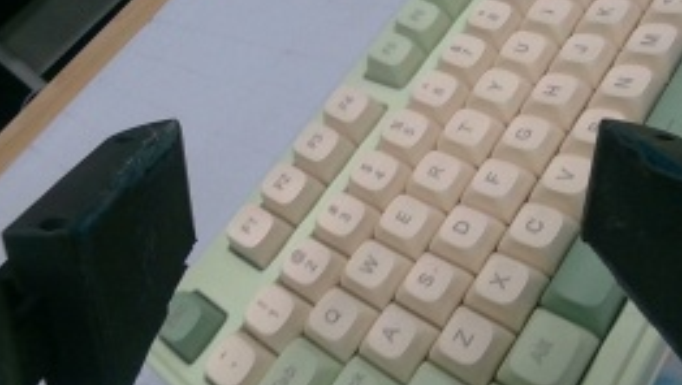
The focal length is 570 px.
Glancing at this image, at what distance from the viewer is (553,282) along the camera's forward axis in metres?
0.151

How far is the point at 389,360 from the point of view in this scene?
0.506ft

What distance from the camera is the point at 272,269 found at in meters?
0.193

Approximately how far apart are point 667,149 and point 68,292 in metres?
0.090

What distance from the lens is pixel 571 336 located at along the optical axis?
139mm

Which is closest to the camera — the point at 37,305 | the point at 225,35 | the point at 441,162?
the point at 37,305

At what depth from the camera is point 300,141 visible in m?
0.206

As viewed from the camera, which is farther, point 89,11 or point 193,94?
point 89,11

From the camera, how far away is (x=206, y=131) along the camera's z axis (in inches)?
11.98

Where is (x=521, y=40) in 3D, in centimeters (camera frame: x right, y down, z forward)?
(6.4, -5.4, 19.8)

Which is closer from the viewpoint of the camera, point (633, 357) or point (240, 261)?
point (633, 357)

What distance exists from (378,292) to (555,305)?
0.165 feet

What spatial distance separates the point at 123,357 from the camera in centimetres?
8.1

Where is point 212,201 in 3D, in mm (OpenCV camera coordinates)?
(-61, 4, 270)

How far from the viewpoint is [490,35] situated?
0.204 m

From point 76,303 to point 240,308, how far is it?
0.118m

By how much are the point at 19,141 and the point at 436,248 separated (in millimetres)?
355

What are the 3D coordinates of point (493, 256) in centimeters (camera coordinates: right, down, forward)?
(4.4, 1.9, 16.2)

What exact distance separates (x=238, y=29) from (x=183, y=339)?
22.4 centimetres

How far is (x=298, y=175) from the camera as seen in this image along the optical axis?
0.653ft

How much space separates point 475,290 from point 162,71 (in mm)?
273

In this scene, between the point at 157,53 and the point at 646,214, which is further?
the point at 157,53

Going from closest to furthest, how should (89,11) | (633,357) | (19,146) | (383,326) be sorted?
(633,357) < (383,326) < (19,146) < (89,11)
